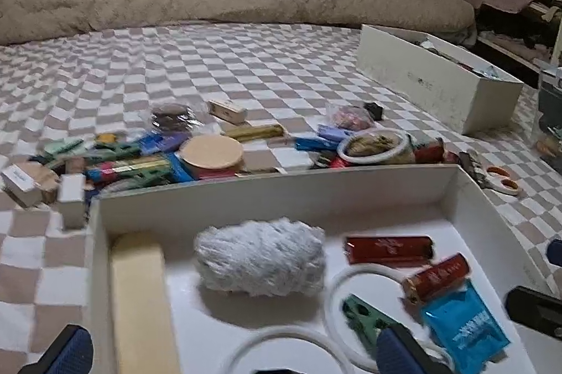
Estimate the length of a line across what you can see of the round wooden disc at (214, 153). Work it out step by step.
True size: about 6.6 cm
Endpoints: (180, 153), (243, 153)
Apparent size = 243 - 180 = 63 px
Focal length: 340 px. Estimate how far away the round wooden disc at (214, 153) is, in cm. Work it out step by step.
Distance = focal length * true size / apparent size = 340 * 6.6 / 63 = 35.6 cm
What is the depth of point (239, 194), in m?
0.23
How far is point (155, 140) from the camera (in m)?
0.38
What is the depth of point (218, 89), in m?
0.52
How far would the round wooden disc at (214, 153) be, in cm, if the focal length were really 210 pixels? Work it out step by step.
Distance = focal length * true size / apparent size = 210 * 6.6 / 63 = 22.0 cm
